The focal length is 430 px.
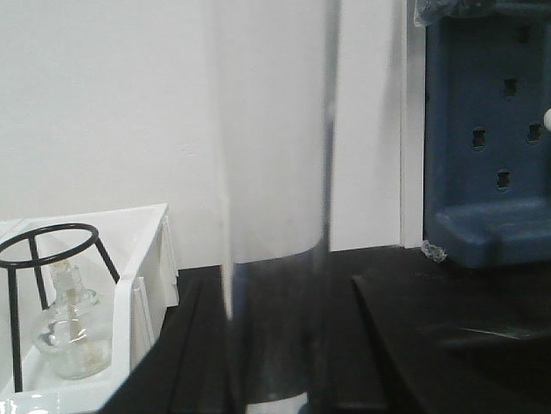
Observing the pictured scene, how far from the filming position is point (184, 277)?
22.10 inches

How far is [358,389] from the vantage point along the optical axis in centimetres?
7.7

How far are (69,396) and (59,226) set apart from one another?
0.173 meters

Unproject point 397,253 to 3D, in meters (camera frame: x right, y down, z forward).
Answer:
(0.163, 0.062, 0.578)

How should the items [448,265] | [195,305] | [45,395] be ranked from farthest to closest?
1. [448,265]
2. [45,395]
3. [195,305]

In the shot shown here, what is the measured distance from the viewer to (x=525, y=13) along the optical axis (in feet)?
1.378

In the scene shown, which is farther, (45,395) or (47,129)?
(47,129)

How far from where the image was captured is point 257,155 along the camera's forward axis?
0.090m

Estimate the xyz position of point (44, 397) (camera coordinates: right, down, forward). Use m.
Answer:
(-0.151, 0.125, 0.289)

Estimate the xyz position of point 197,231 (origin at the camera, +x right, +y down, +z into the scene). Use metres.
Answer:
(-0.102, 0.033, 0.569)

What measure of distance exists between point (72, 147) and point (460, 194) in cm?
48.2

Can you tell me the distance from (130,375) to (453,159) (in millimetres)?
522

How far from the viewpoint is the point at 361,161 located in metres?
0.556

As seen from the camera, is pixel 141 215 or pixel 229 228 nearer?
pixel 229 228

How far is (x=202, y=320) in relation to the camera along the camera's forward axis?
0.311ft

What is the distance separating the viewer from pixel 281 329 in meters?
0.092

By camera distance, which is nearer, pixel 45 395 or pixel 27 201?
pixel 45 395

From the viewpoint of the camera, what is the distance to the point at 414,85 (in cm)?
52.0

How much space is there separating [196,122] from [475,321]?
37.4 cm

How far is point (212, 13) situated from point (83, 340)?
0.364 m

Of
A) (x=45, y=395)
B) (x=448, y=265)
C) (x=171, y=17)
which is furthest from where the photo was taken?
(x=448, y=265)

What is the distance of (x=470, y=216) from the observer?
0.539 meters

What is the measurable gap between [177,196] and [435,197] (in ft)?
1.077
